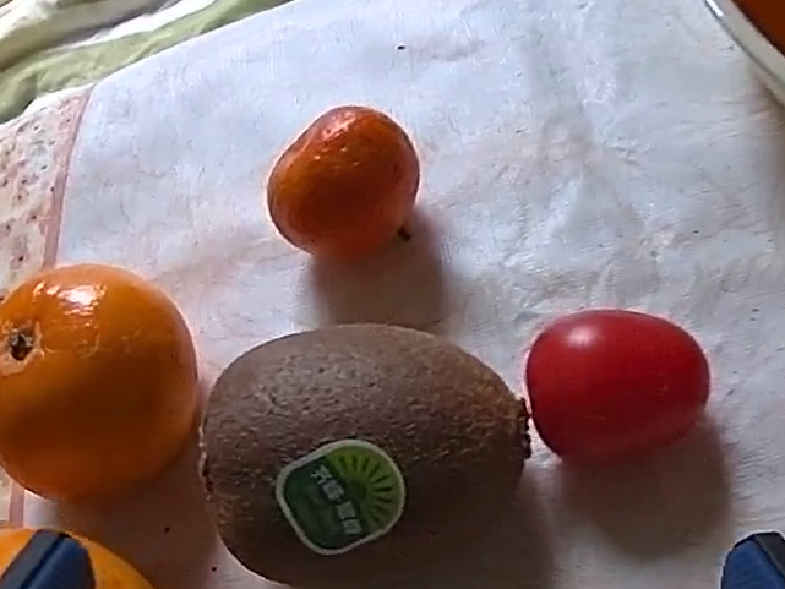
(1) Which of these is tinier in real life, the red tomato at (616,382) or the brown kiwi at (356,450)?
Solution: the red tomato
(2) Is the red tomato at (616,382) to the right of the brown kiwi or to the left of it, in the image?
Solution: right
